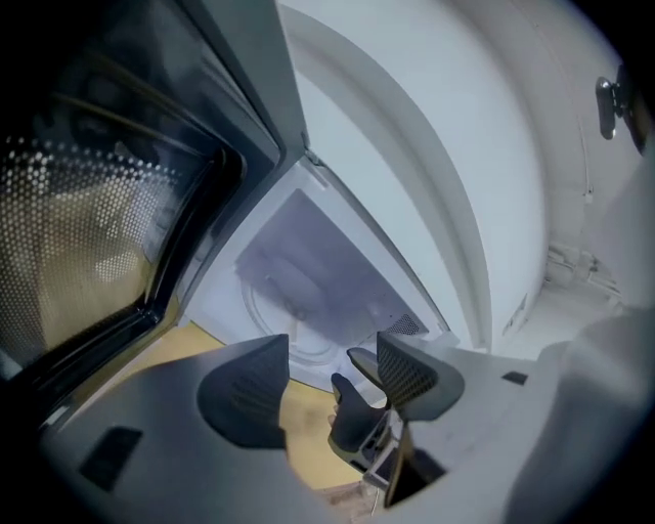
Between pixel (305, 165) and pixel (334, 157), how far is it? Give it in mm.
Roughly 512mm.
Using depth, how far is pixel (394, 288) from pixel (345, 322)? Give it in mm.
Roughly 247mm.
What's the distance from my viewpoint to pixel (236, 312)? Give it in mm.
Roughly 188mm.
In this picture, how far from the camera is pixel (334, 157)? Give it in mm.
Roughly 522mm.
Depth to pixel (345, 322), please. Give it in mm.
Roughly 381mm.
